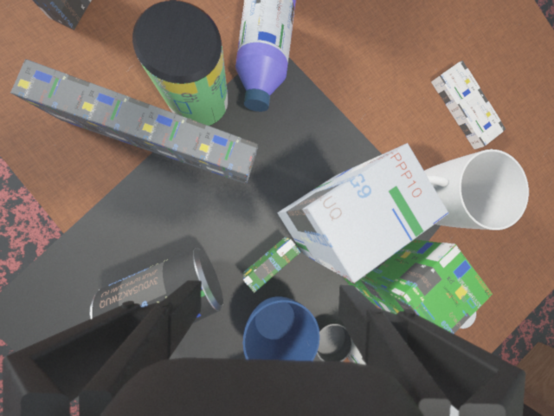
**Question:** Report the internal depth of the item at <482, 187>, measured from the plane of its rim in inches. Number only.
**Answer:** 4

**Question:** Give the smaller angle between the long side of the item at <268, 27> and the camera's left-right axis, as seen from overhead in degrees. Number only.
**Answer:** 83

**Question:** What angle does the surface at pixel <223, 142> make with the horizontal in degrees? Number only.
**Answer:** 0

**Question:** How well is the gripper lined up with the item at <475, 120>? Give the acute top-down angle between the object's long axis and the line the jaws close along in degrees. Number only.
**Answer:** 53

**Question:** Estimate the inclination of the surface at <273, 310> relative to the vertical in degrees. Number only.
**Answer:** 90

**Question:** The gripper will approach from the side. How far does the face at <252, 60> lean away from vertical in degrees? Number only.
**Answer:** 50

